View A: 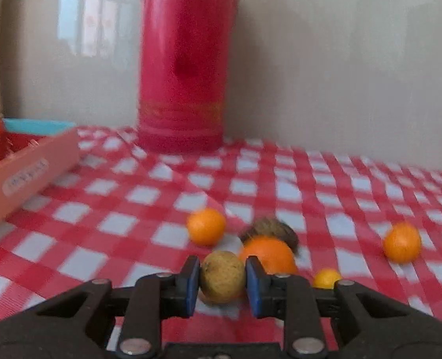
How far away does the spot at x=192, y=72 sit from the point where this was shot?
15.4 inches

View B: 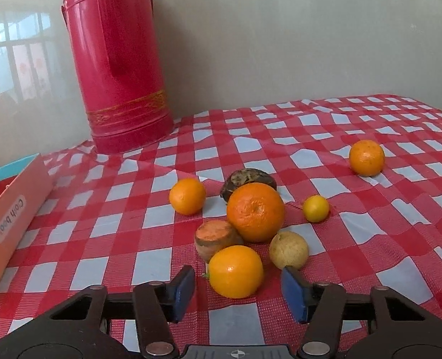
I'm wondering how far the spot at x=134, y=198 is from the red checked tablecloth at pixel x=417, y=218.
10.8 inches

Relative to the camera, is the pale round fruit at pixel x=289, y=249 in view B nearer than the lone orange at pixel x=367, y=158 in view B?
Yes

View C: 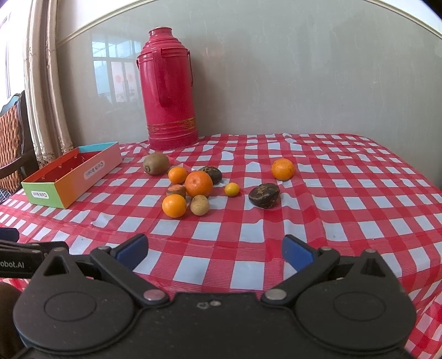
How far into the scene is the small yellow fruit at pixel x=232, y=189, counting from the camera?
11.9 inches

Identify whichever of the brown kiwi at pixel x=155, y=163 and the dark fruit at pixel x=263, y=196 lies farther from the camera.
The brown kiwi

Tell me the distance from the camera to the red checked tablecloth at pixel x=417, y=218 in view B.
7.0 inches

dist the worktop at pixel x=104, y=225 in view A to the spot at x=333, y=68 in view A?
18.1 inches

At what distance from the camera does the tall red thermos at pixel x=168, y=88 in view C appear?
18.6 inches

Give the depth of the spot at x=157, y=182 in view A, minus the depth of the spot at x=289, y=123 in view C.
-10.0 inches

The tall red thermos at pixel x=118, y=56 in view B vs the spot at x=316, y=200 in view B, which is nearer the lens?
The spot at x=316, y=200 in view B

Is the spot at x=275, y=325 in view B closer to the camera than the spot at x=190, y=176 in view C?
Yes

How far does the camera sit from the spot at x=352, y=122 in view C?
21.8 inches

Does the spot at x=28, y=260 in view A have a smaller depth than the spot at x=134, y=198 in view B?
Yes

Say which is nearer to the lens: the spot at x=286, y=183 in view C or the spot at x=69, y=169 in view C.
The spot at x=286, y=183 in view C

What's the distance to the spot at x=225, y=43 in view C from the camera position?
20.6 inches

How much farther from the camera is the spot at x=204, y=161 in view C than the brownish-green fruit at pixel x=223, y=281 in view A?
13.0 inches

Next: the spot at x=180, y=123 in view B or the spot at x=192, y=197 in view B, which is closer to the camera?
The spot at x=192, y=197 in view B

